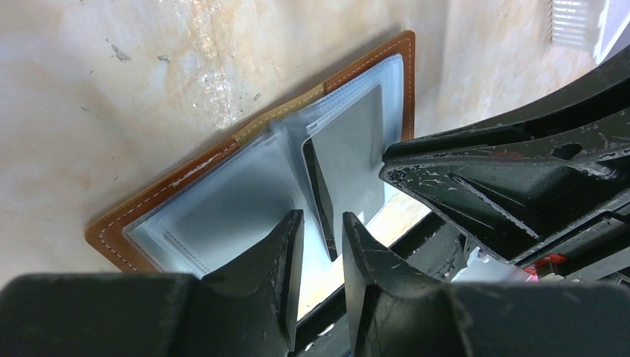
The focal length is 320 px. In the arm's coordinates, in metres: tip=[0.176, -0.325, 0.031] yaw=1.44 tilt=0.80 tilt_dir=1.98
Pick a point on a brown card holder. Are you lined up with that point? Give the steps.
Brown card holder: at (105, 238)
Going straight down, the gripper lands at: (306, 211)
Error right in the image ≈ -0.079 m
Error up in the image ≈ 0.021 m (measured parallel to the ground, though from here the point appears below the landing spot)
Image right, in the arm's axes = (cos(yaw), sin(yaw)) = (cos(1.44), sin(1.44)) = (0.130, 0.991)
Image up, in the arm's axes = (-sin(yaw), cos(yaw)) = (-0.991, 0.130)
Move = error right × image right + error up × image up = -0.079 × (0.130, 0.991) + 0.021 × (-0.991, 0.130) = (-0.031, -0.076) m
Target = tip + move = (0.176, -0.325) + (-0.031, -0.076) = (0.145, -0.401) m
Distance to move = √((-0.031)² + (-0.076)²) = 0.082 m
Lined up (within 0.02 m)? 0.082 ≥ 0.02, so no
